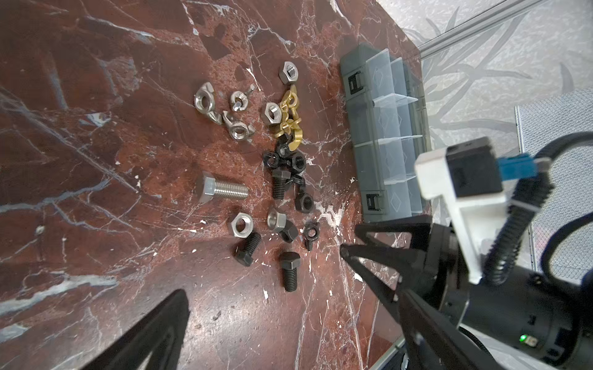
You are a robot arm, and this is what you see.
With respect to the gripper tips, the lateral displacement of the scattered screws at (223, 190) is 6.7cm left.
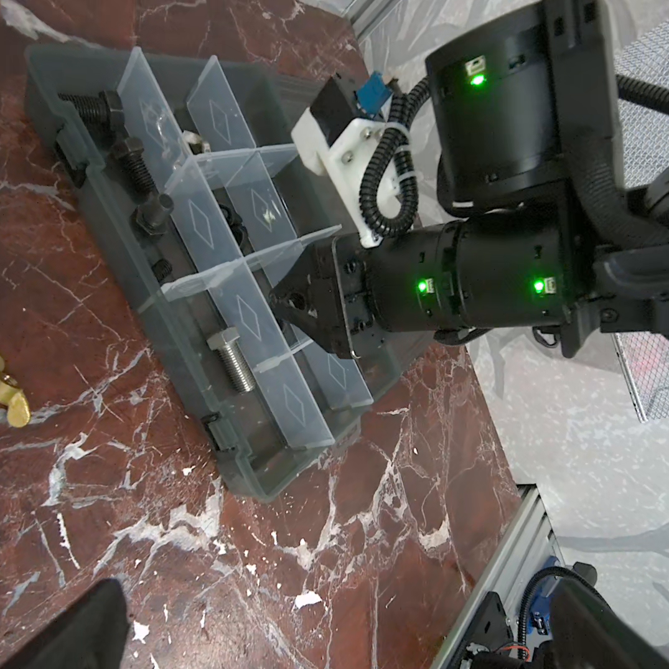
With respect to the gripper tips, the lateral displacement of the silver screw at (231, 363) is 8.3cm left.
